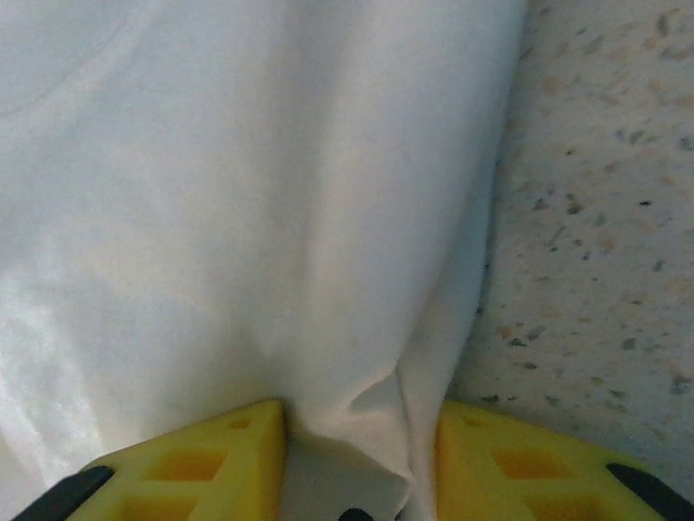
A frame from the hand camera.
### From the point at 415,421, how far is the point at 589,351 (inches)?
roughly 1.4 in

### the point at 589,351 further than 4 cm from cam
Yes.

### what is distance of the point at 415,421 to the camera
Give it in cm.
Somewhere near 8.7 cm.

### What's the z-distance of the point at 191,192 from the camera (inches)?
Around 4.0 in.

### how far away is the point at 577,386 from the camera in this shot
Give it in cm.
About 8.0 cm from the camera.

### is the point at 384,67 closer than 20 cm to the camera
Yes.

